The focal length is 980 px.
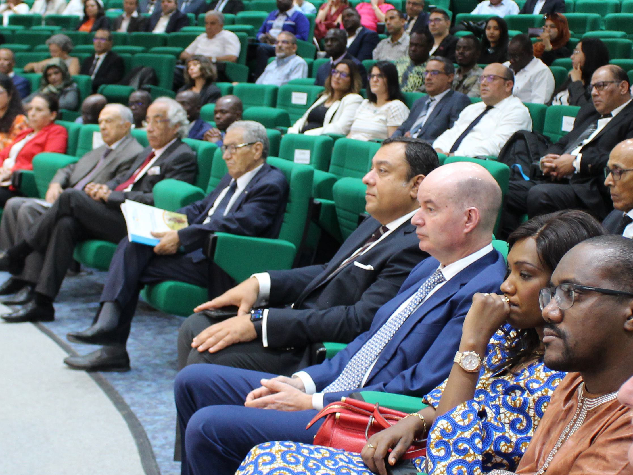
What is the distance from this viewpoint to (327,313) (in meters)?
2.82

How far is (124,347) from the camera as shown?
4025 mm

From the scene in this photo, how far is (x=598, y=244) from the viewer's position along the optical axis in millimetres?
1622

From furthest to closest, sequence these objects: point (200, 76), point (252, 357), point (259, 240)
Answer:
point (200, 76) → point (259, 240) → point (252, 357)

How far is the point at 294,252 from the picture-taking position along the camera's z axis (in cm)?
388

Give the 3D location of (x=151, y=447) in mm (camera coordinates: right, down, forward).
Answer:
(-528, 673, 3160)

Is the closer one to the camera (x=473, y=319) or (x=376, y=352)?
(x=473, y=319)

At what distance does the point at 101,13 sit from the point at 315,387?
31.7 feet

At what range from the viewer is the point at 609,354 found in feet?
5.12

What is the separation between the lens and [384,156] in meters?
2.94

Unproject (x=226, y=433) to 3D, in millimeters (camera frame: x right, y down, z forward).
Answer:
(-196, 430, 2149)

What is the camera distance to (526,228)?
201 cm

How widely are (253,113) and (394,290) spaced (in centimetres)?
372

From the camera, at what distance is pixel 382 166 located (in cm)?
296

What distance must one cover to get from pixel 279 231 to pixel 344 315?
55.0 inches

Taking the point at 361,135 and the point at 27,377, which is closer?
the point at 27,377

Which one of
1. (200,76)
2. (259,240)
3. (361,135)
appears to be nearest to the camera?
(259,240)

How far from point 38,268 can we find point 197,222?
3.36 feet

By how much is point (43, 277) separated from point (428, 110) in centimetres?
231

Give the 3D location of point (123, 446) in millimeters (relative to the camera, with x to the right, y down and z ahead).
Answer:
(-615, 671, 3158)

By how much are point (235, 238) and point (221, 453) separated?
1756mm

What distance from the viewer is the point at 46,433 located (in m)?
3.27

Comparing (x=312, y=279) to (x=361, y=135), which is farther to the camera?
(x=361, y=135)
